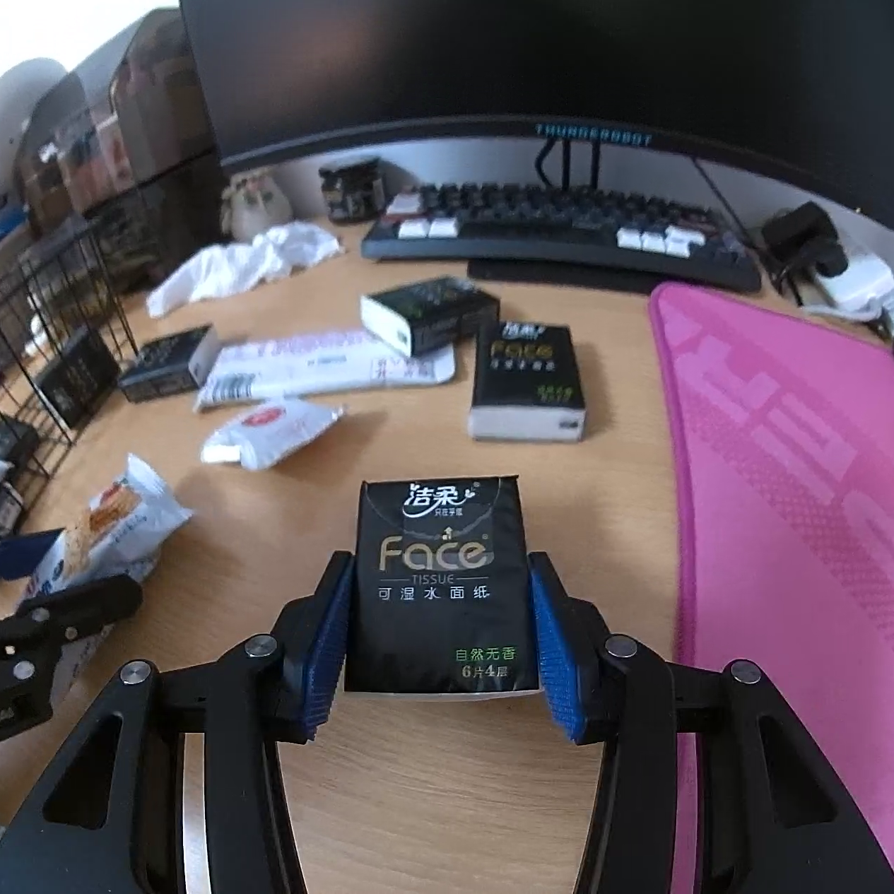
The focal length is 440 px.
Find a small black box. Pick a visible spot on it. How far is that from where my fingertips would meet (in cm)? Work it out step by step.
Where the fingertips would meet: at (440, 570), depth ≈ 12.9 cm
Small black box: at (417, 318), depth ≈ 21.7 cm
Forward = object depth - fingertip depth = 21.7 - 12.9 = 8.8 cm
Right of the fingertips ≈ -1.1 cm
Down from the fingertips ≈ -10.4 cm
Distance = √(forward² + right² + down²) = √(8.8² + (-1.1)² + (-10.4)²) = 13.7 cm
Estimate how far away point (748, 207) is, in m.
0.310
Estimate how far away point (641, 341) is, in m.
0.234
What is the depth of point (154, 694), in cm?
5.8
